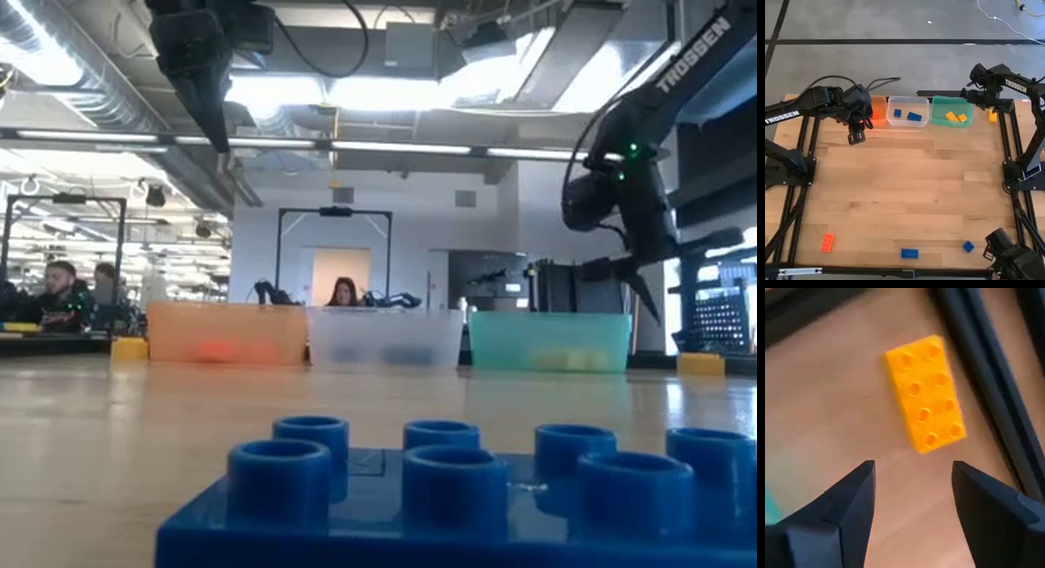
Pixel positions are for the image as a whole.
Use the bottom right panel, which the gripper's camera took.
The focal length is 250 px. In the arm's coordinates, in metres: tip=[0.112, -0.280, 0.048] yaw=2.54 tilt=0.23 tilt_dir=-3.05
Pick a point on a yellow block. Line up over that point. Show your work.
Yellow block: at (926, 393)
Going straight down, the gripper lands at: (892, 435)
Gap right in the picture ≈ 0.016 m
Gap up in the picture ≈ 0.030 m
Picture right, in the arm's axes = (cos(yaw), sin(yaw)) = (cos(2.54), sin(2.54)) = (-0.824, 0.566)
Picture up, in the arm's axes = (-sin(yaw), cos(yaw)) = (-0.566, -0.824)
Move = gap right × picture right + gap up × picture up = 0.016 × (-0.824, 0.566) + 0.030 × (-0.566, -0.824) = (-0.030, -0.016) m
Goal = tip + move = (0.112, -0.280) + (-0.030, -0.016) = (0.082, -0.296) m
Length of the move = √((-0.030)² + (-0.016)²) = 0.034 m
Lined up before moving (within 0.02 m)? 0.034 ≥ 0.02, so no
